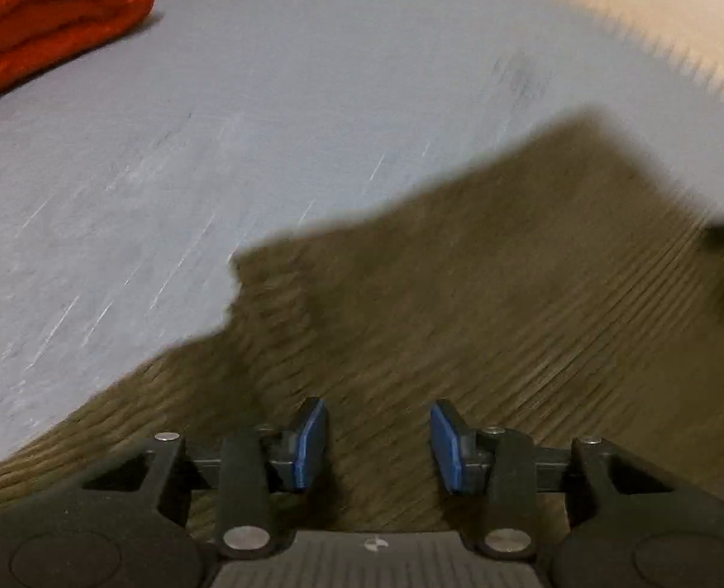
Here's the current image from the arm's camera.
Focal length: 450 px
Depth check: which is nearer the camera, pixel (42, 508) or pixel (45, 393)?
Pixel (42, 508).
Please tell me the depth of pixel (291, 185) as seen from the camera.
36.5 centimeters.
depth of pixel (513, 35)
66.3 centimeters.
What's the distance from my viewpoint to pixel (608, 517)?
6.1 centimeters.
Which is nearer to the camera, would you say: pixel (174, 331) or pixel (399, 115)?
Pixel (174, 331).
